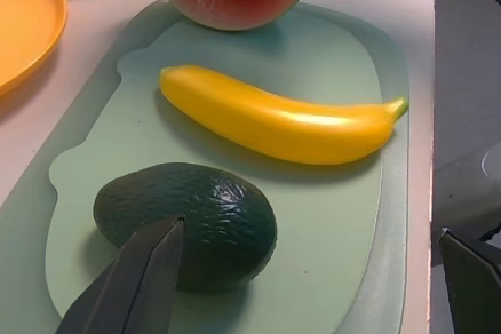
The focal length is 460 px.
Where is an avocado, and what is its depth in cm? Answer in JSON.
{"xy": [230, 238], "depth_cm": 19.0}
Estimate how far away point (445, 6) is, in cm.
181.6
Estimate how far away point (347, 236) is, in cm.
25.4
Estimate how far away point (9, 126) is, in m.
0.295
